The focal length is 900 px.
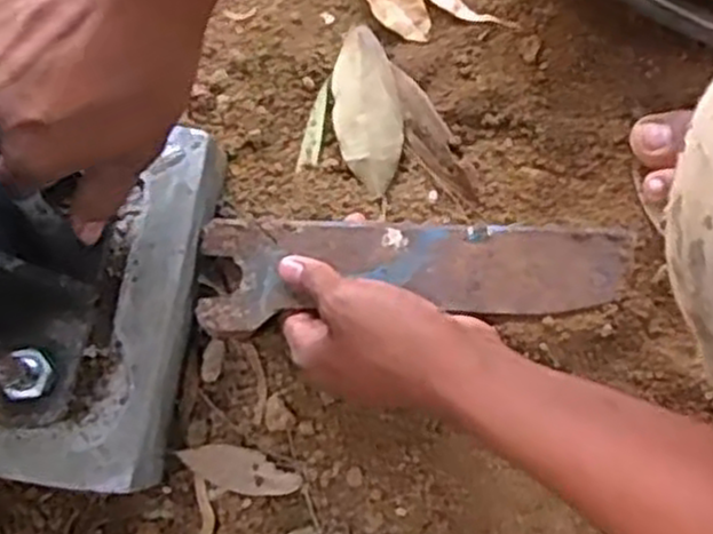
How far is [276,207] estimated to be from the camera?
0.56 m

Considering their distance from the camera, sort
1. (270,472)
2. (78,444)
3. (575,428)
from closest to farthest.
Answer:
(575,428) → (78,444) → (270,472)

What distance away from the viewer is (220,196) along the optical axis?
556mm

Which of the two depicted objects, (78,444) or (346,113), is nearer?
(78,444)

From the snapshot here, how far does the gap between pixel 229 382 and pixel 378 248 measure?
0.12m

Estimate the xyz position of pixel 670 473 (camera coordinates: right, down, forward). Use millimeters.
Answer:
(126, 83, 357)

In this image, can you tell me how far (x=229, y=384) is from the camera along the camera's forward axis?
1.794 feet

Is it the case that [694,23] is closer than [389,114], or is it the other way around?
[694,23]

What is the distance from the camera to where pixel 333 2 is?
591mm

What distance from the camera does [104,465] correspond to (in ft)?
1.59

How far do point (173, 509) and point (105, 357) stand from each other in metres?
0.12

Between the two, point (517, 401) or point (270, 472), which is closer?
point (517, 401)

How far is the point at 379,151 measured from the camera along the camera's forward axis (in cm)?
55.5

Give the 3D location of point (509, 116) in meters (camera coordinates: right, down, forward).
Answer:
(0.095, -0.094, 0.555)

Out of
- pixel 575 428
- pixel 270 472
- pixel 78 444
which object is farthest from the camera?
pixel 270 472

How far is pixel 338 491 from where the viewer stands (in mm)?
536

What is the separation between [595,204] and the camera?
1.771ft

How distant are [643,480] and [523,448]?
0.183 ft

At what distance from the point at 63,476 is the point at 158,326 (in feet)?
0.31

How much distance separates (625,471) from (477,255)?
0.18 metres

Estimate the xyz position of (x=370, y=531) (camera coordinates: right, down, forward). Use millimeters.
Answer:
(8, 156, 532)

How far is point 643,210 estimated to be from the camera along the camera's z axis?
1.701ft

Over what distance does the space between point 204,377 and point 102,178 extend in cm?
17.0
